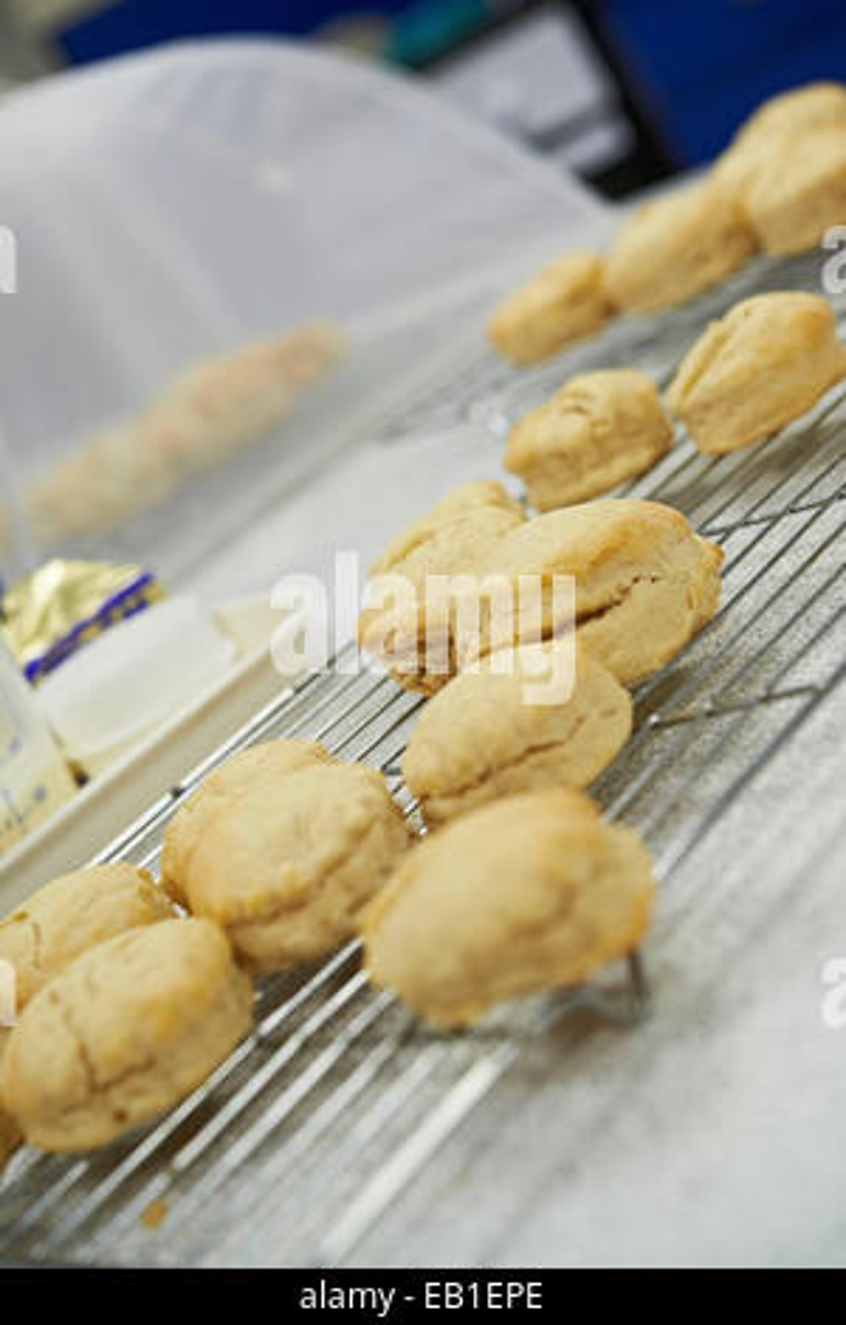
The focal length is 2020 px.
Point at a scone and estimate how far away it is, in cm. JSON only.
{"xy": [509, 906], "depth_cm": 42.0}
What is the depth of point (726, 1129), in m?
0.40
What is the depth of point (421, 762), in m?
0.48
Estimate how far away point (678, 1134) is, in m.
0.40
